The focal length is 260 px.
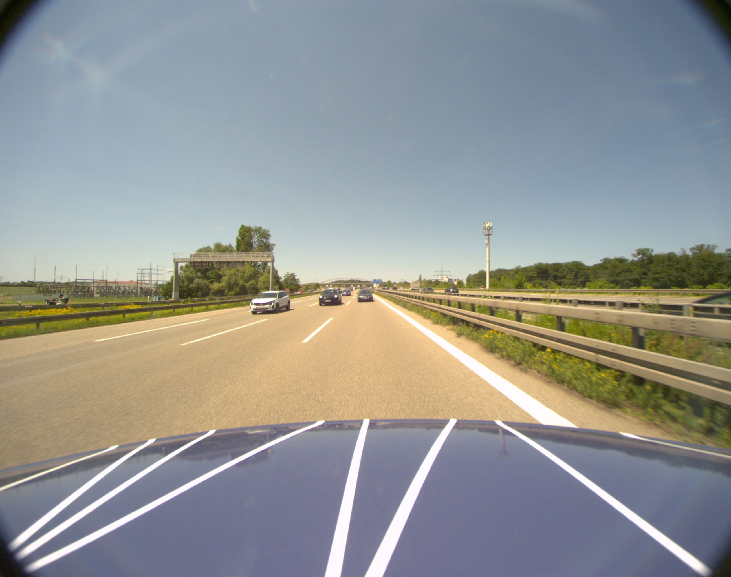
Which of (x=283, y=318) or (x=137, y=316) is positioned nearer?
(x=283, y=318)

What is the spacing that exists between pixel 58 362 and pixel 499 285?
220ft

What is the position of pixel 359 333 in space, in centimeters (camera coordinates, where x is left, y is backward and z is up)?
(29, -952, -156)

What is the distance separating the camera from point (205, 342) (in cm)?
888

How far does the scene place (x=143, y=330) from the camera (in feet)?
41.2

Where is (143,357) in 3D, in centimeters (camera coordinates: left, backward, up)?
(608, -698, -181)

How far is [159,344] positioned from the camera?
28.8ft

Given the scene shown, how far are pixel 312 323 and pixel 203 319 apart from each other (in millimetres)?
9206

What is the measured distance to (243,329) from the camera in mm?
11630

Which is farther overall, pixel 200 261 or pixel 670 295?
pixel 200 261

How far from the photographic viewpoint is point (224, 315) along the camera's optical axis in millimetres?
19453

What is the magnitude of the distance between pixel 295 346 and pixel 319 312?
10.8m

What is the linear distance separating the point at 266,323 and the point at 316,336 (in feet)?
17.7

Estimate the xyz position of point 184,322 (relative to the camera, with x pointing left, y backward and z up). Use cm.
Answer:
(1092, -1532, -186)

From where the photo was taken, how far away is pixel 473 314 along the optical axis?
28.4 feet

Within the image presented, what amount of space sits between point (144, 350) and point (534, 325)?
1227 cm

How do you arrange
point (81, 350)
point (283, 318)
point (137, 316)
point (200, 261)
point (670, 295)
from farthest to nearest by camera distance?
point (200, 261) > point (670, 295) > point (137, 316) > point (283, 318) > point (81, 350)

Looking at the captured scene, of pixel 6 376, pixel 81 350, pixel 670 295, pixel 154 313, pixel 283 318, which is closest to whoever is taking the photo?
pixel 6 376

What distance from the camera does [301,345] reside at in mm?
7861

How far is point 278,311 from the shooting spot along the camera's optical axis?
18.6 m

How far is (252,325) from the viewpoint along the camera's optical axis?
1296 cm

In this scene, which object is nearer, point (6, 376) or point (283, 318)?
point (6, 376)

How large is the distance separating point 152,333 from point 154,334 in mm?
400
